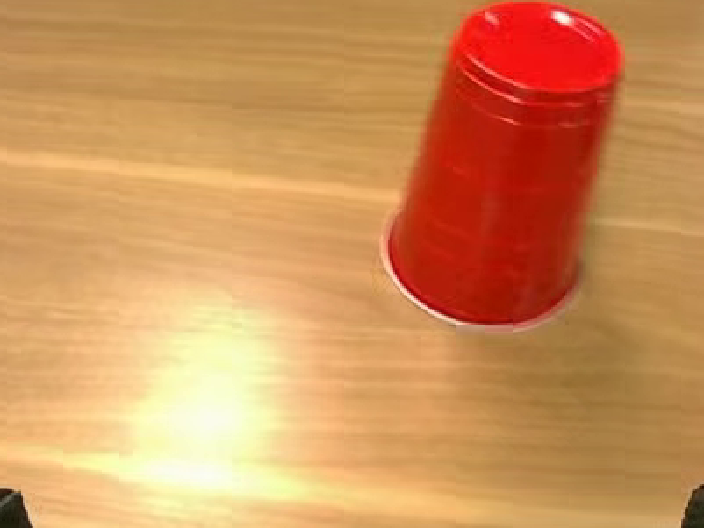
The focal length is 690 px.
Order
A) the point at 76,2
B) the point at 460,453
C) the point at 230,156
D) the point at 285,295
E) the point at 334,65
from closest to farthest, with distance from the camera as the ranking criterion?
the point at 460,453 → the point at 285,295 → the point at 230,156 → the point at 334,65 → the point at 76,2

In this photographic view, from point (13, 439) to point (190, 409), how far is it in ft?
0.224

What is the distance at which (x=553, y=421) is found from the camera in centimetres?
27.8

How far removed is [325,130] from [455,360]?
164mm

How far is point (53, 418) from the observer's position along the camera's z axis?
26.8 centimetres

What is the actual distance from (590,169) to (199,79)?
250 millimetres

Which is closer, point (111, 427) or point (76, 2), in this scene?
point (111, 427)

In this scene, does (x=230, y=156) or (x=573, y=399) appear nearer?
(x=573, y=399)

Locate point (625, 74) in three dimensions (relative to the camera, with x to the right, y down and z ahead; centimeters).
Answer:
(17.7, -12.2, 44.8)

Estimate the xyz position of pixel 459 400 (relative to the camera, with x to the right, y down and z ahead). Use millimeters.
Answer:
(44, 57, 283)

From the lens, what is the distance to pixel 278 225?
0.344 meters

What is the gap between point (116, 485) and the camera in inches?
9.90

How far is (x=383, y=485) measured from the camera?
25.7 cm

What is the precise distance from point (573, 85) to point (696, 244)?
157 millimetres

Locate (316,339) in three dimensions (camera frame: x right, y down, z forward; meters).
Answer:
(-0.015, 0.033, 0.299)

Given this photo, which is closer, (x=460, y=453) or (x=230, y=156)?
(x=460, y=453)

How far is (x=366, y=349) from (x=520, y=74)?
12.9cm

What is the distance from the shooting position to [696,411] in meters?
0.285

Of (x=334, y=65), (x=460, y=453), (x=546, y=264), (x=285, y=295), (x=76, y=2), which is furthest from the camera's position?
(x=76, y=2)

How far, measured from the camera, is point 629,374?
296 mm

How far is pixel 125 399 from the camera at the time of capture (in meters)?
0.276

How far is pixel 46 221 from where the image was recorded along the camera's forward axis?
338 mm

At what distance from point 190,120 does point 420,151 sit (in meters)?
0.163
